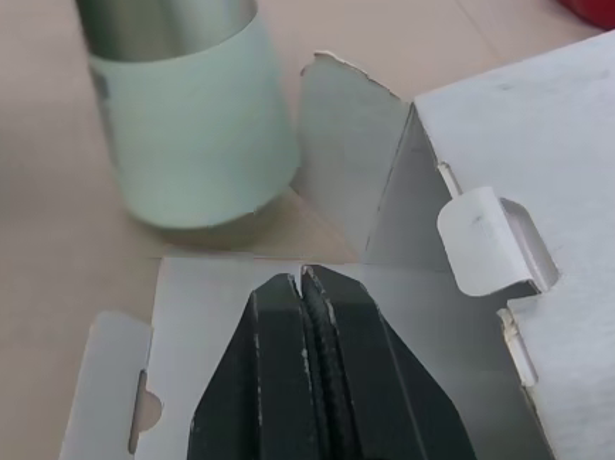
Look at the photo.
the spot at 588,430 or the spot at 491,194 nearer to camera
The spot at 588,430 is closer.
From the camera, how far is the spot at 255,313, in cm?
It's about 7.5 cm away.
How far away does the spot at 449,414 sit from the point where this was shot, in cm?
6.5 cm, roughly.
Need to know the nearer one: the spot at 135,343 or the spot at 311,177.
It looks like the spot at 135,343 is nearer.
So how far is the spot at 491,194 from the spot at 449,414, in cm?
That's roughly 9.0 cm.
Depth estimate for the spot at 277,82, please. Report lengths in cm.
Close to 21.3 cm.
